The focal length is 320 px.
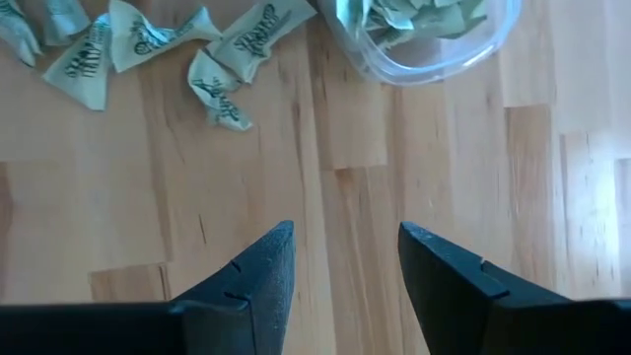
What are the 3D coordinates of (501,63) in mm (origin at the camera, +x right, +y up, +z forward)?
(125, 79, 216)

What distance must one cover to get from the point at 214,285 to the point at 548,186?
246 millimetres

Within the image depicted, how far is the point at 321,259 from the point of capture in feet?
0.645

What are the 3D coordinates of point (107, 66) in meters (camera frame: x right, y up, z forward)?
(-0.110, 0.059, 0.165)

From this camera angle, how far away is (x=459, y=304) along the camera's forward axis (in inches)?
2.68

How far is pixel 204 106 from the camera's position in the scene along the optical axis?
0.181m

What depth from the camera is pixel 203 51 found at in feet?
0.587

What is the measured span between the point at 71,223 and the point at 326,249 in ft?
0.467

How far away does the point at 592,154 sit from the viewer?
23.2 centimetres

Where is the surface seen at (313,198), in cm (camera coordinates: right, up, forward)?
(-0.3, -1.2, 19.5)

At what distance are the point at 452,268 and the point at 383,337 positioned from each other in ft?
0.519

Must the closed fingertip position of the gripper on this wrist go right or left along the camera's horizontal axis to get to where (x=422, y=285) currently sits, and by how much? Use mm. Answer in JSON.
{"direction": "right", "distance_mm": 18}

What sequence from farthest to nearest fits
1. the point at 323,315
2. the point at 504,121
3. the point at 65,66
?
the point at 504,121 > the point at 323,315 > the point at 65,66

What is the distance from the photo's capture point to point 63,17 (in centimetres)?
15.8

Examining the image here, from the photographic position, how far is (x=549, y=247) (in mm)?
227

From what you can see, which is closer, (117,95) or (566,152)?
(117,95)

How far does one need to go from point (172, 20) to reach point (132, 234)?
0.121m

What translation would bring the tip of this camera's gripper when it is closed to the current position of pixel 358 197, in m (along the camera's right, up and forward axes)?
(0.015, 0.007, 0.091)

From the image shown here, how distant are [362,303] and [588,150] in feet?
0.653

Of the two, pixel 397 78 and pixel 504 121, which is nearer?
pixel 397 78

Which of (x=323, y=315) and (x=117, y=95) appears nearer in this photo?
(x=117, y=95)

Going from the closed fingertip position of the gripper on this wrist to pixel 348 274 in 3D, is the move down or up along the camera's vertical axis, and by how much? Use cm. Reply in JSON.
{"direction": "down", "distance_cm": 4.1}

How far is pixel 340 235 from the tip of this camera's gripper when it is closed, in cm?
9.1

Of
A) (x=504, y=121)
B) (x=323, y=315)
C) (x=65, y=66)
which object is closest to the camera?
(x=65, y=66)

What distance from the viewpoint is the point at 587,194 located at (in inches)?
9.13

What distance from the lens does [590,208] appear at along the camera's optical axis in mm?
233

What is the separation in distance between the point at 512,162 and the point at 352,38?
0.141 meters
